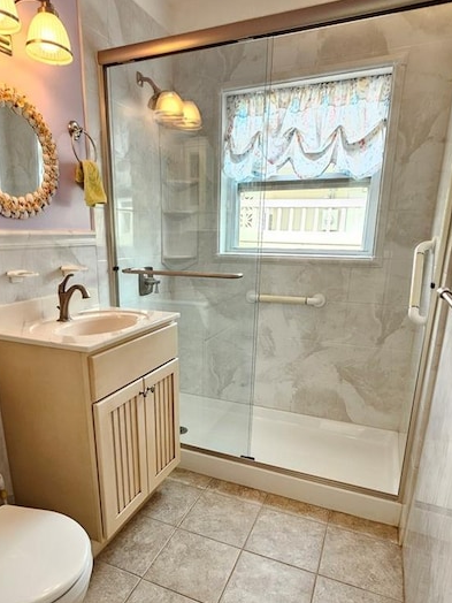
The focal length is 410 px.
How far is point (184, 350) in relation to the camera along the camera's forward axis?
2.51 meters

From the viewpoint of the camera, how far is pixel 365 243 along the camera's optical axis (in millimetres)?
2451

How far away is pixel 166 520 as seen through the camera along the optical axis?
1671 mm

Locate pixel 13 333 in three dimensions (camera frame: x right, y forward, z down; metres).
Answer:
(-0.76, 1.39, 0.12)

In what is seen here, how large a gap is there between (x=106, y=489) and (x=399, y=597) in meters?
1.11

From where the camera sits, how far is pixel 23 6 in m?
1.59

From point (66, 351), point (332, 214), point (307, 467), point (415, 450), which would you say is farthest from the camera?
point (332, 214)

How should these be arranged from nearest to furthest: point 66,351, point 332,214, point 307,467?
1. point 66,351
2. point 307,467
3. point 332,214

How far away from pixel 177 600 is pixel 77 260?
1.43 m

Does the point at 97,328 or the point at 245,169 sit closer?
the point at 97,328

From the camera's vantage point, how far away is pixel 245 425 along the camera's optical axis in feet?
7.56

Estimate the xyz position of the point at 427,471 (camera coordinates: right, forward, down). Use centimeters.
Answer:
(66, 131, 56)

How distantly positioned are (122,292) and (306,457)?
132 cm

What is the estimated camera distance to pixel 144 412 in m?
1.57

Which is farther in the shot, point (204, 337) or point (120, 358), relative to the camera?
point (204, 337)

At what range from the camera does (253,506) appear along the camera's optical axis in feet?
5.89

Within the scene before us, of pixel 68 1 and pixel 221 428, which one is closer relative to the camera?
pixel 68 1

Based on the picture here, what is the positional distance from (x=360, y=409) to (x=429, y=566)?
149 centimetres

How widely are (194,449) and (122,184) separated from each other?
144 cm

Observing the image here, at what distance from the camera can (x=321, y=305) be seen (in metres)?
2.52

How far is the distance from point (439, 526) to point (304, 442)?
4.30 feet

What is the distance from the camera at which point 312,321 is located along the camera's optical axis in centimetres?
256

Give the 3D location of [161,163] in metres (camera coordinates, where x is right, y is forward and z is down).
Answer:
(-0.39, 2.51, -0.78)
